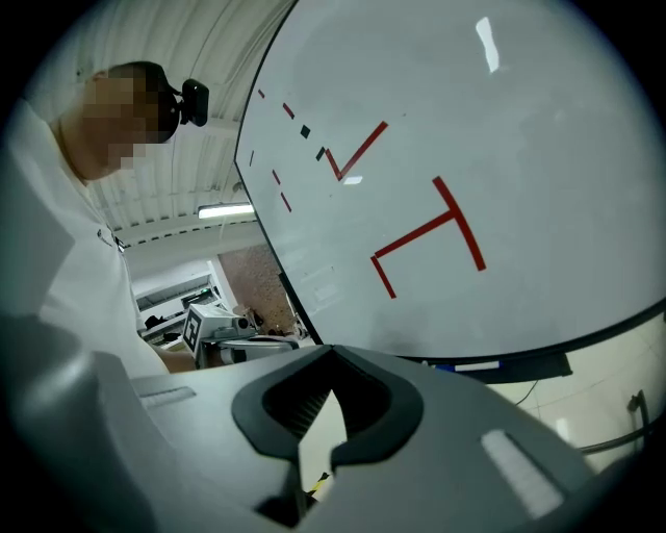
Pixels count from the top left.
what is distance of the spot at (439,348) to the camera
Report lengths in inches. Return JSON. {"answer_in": 8.6}
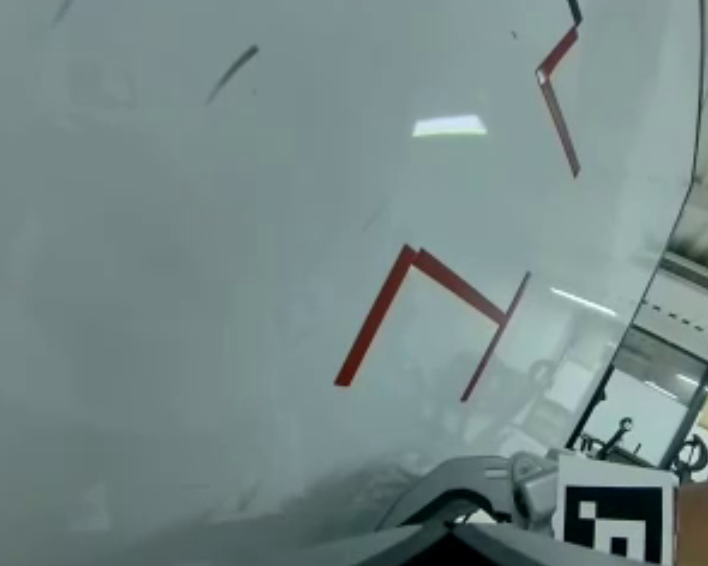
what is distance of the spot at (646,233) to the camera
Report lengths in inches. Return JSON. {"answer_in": 20.2}
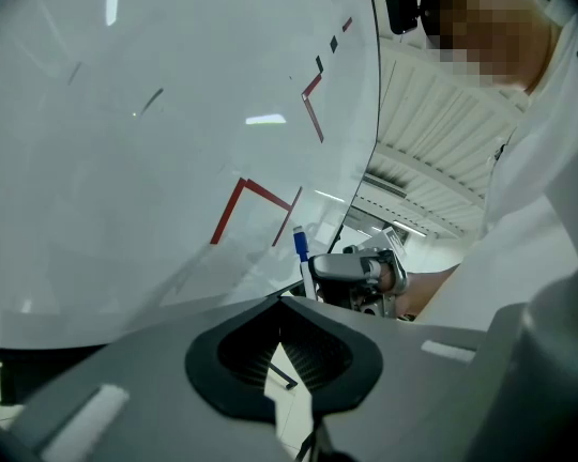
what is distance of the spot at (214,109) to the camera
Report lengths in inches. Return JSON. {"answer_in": 4.0}
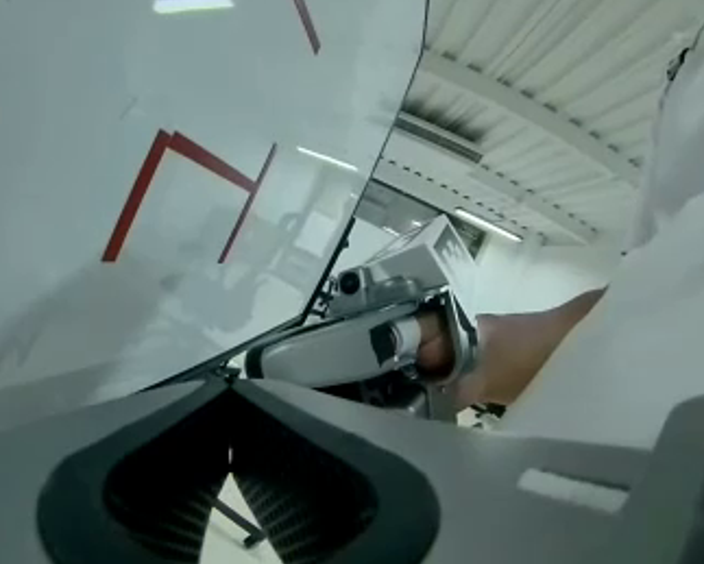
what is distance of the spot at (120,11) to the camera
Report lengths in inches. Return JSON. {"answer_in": 3.2}
